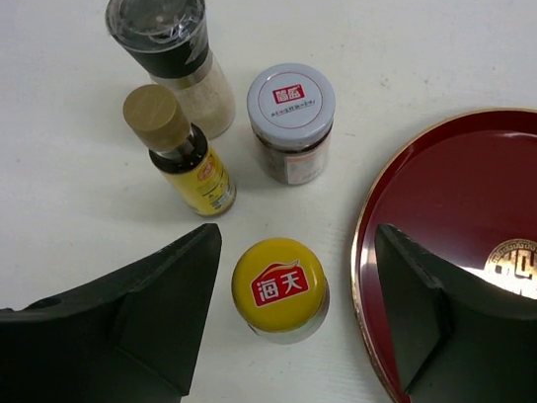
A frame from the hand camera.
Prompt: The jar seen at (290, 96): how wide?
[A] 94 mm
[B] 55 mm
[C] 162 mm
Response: [B]

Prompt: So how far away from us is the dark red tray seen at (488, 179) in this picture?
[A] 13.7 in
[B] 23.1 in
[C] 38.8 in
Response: [A]

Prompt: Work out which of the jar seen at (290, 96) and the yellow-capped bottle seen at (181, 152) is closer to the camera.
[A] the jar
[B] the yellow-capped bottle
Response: [B]

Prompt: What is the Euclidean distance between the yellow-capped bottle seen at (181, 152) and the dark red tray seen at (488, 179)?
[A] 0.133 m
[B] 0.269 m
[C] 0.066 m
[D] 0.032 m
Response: [B]

